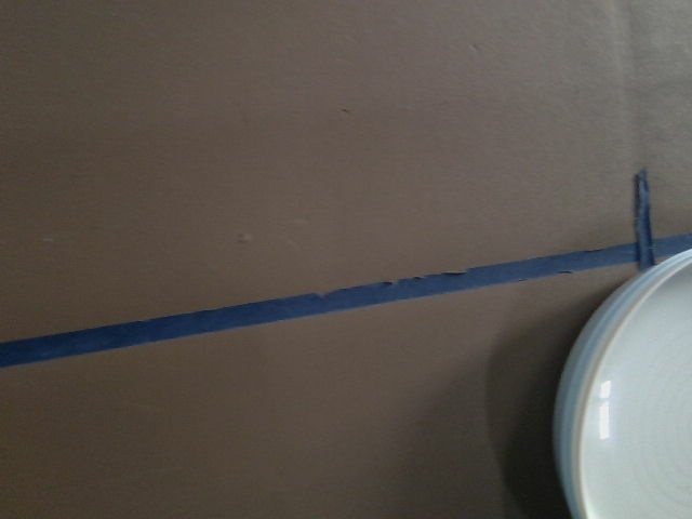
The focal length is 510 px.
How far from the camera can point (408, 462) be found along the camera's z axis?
233 mm

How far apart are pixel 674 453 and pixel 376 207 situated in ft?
0.617

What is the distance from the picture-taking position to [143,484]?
0.211 m

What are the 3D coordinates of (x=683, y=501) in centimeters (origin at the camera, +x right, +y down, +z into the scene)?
(16.6, 11.4, 24.8)

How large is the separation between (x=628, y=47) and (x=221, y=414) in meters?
0.254

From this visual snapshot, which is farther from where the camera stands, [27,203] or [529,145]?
[529,145]

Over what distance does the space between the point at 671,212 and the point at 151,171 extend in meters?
0.246

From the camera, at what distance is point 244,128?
20.8cm

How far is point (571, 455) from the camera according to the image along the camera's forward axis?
224mm

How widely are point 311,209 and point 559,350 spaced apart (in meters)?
0.137

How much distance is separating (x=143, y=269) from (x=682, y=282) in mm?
238

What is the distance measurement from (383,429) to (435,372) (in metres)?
0.035

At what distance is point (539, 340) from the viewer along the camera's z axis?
243 millimetres

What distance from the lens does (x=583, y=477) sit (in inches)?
8.88

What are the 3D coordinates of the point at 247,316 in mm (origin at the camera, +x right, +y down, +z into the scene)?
(-41, 20, 213)

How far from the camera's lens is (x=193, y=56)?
203 millimetres

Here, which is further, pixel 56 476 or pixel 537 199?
pixel 537 199

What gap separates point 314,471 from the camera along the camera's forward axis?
0.224 metres

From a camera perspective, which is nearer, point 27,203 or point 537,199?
point 27,203

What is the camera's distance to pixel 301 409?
0.725ft

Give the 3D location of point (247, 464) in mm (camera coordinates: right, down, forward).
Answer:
(-42, 84, 218)
